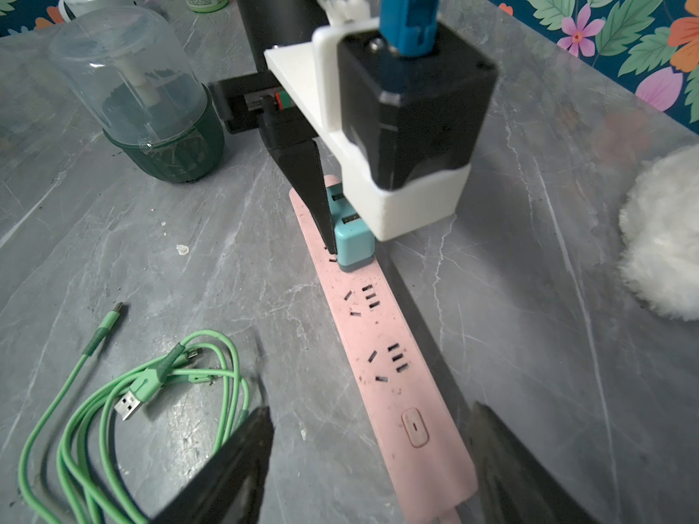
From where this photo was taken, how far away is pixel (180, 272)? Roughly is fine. 10 inches
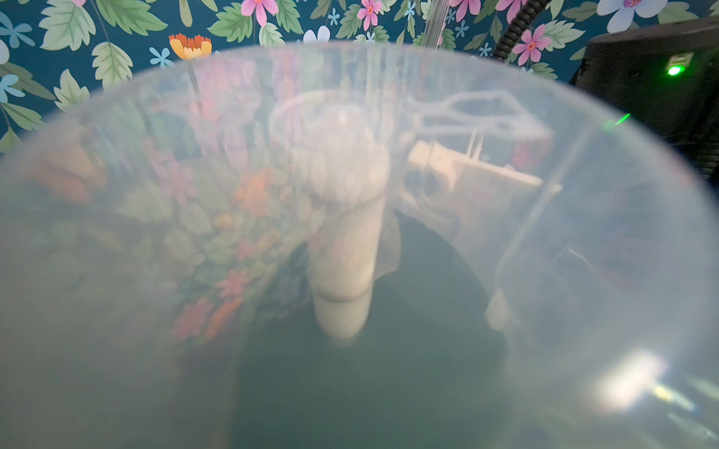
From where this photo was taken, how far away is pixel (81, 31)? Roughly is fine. 13 inches
